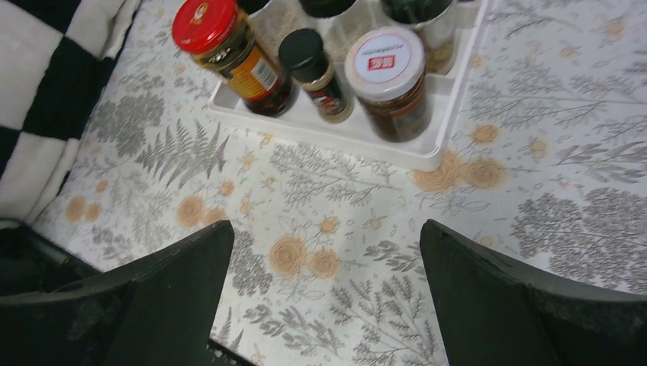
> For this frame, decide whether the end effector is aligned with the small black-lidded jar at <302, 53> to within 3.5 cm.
Yes.
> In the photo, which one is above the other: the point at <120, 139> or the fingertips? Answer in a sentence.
In the photo, the point at <120, 139> is above the fingertips.
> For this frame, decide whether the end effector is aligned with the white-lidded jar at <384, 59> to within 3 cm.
No.
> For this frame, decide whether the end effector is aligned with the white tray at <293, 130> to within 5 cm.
No.
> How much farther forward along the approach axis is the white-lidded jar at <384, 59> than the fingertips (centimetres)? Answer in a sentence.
Measured along the approach axis, the fingertips are short of the white-lidded jar at <384, 59> by 15.5 cm.
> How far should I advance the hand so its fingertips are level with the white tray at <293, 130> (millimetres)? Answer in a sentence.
The white tray at <293, 130> lies ahead of the gripper tips, along the gripper axis, by 183 mm.
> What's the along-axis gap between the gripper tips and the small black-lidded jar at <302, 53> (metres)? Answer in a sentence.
To be level with the small black-lidded jar at <302, 53>, the gripper must still advance 0.175 m.
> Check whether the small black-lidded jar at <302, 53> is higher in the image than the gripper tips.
Yes.
